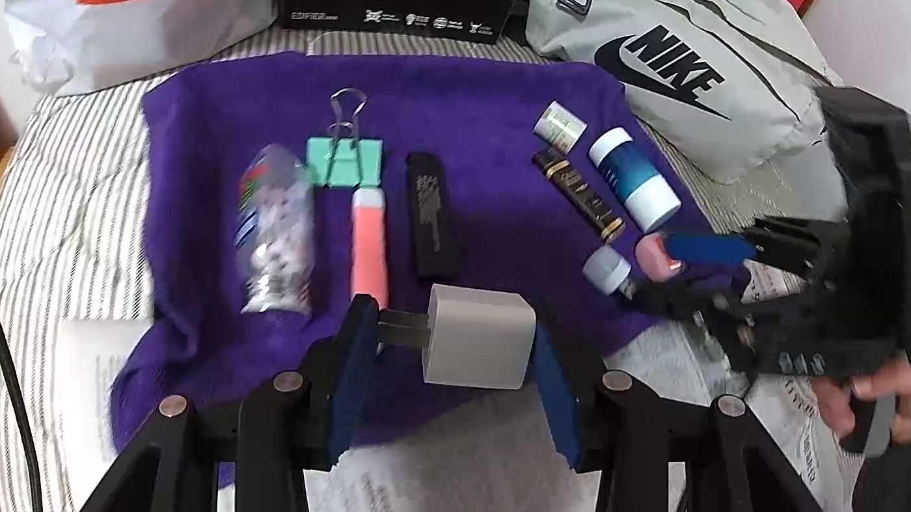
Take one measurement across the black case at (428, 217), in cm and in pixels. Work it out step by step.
Actual size ~ 2.2 cm
Opposite edges: (409, 219), (450, 215)
Size in pixels = sqrt((450 - 409)**2 + (219 - 215)**2) = 41 px
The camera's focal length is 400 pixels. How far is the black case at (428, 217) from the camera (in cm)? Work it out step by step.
Distance = focal length * actual size / size in pixels = 400 * 2.2 / 41 = 21.5 cm
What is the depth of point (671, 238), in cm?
23.2
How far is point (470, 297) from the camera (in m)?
0.106
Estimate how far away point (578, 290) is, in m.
0.224
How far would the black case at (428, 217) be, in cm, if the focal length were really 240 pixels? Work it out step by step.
Distance = focal length * actual size / size in pixels = 240 * 2.2 / 41 = 12.9 cm
